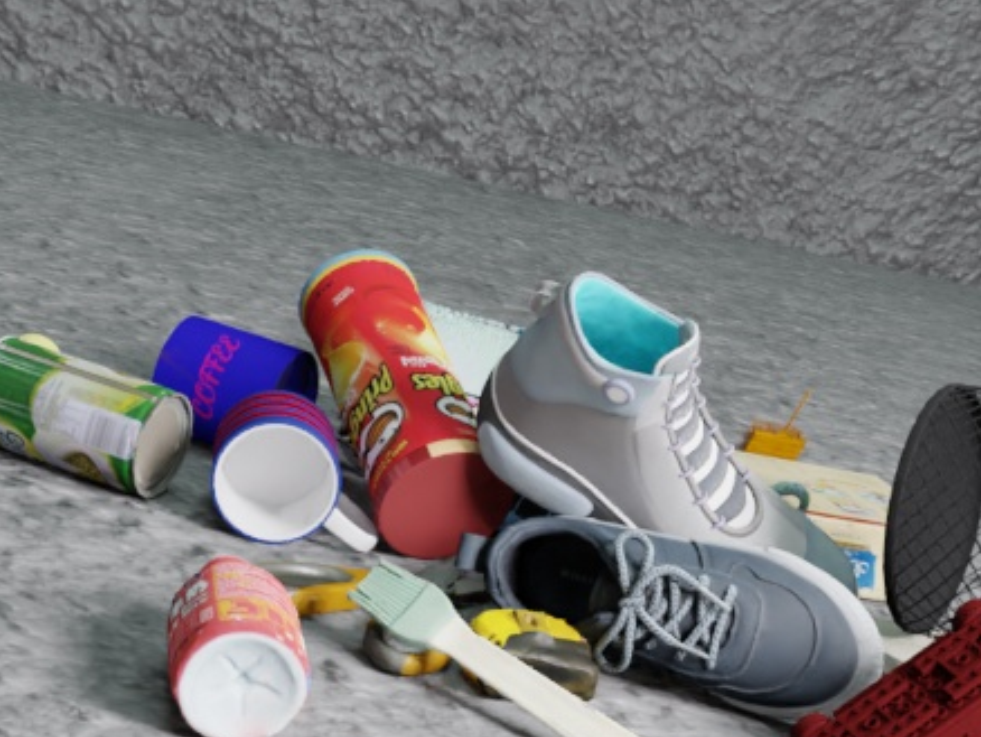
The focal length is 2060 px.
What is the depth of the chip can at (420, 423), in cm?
129.3
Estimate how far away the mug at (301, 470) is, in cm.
122.9
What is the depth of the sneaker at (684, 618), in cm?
111.5
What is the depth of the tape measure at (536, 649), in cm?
107.2
